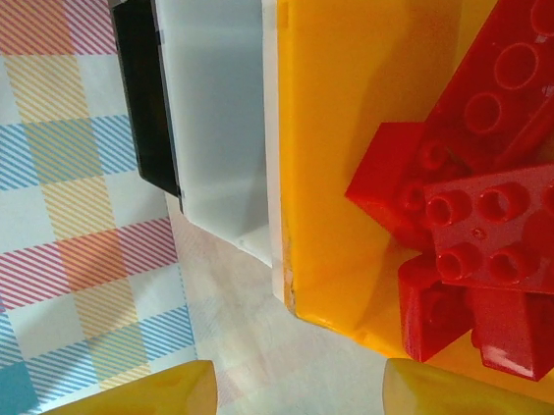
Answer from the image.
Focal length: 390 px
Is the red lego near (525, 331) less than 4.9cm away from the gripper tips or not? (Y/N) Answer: N
